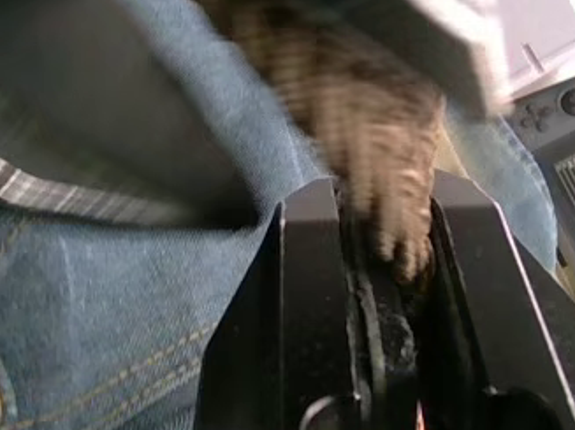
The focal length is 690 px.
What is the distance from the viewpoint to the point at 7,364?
0.413 ft

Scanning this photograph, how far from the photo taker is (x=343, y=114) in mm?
67

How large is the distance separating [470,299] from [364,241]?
0.044ft

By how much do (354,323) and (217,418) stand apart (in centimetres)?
1.6

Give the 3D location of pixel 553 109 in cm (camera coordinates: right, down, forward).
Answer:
(22.5, -9.0, 57.4)

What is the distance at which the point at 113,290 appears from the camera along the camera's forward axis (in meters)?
0.166

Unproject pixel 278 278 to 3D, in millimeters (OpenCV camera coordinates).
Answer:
(-1, 6, 67)

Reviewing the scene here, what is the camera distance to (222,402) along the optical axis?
6.2 centimetres

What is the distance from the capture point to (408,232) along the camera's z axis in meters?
0.070

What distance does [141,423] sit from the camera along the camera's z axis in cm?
14.9

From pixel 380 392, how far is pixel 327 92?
29 millimetres

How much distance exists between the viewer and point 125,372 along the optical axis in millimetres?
155

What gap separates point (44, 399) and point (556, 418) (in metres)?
0.105

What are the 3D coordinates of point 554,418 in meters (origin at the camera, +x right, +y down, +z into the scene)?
(0.023, 0.017, 0.057)

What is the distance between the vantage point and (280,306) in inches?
2.54

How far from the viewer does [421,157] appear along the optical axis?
0.228 ft

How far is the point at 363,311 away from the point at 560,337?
19 millimetres
